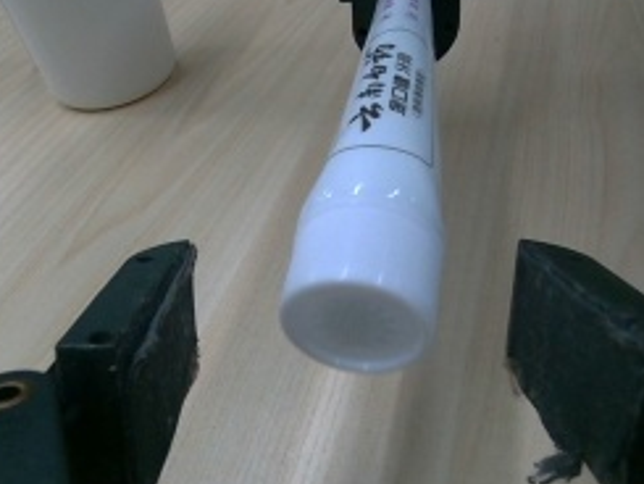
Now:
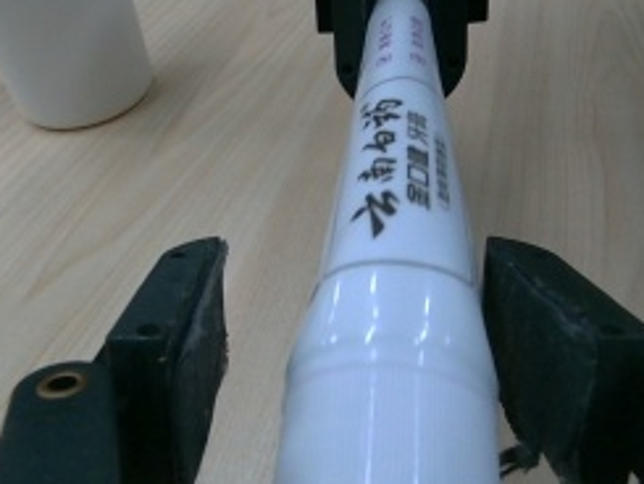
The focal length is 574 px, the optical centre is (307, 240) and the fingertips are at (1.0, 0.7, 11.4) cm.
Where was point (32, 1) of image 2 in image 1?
out of view
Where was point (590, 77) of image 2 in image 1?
[596, 57]
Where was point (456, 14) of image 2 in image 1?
out of view
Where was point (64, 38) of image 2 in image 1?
[94, 22]
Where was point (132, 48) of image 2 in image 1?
[157, 33]
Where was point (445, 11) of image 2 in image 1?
out of view
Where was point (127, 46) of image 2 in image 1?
[153, 30]
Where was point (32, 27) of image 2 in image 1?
[65, 12]
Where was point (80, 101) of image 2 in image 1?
[107, 83]
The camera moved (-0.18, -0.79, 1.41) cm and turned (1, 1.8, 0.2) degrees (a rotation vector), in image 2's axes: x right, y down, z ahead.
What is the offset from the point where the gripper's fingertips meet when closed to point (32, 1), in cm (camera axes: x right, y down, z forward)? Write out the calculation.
Match in image 1: out of view, so can't triangulate
Depth ≈ 23.1 cm
Right of the camera ≈ -11.2 cm
Down from the camera ≈ -9.7 cm
From the fingertips = (right, down, depth) - fingertips = (-11.2, -9.7, 23.1) - (1.0, 0.7, 11.4) = (-12.2, -10.4, 11.7) cm
Between the fingers? no
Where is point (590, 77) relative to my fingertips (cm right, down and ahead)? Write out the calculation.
Match in image 1: (596, 57)
Lens distortion: small
Without the rotation = (596, 57) rotated by (-1, -1.8, -0.2) degrees = (572, 70)
Disparity in x = 572 - 590 = -18 px
Pixels from centre = 572 - 307 = 265 px
Depth = (focal length · move right - pixels from centre · move ahead) / disparity = (574 · (-0.18) - 265 · 1.41) / (-18) = (-103.32 - 373.65) / (-18) = -476.97 / (-18) = 26.5 cm
Right of the camera ≈ 13.2 cm
Down from the camera ≈ -7.6 cm
From the fingertips = (right, down, depth) - fingertips = (13.2, -7.6, 26.5) - (1.0, 0.7, 11.4) = (12.2, -8.3, 15.1) cm
Between the fingers? no
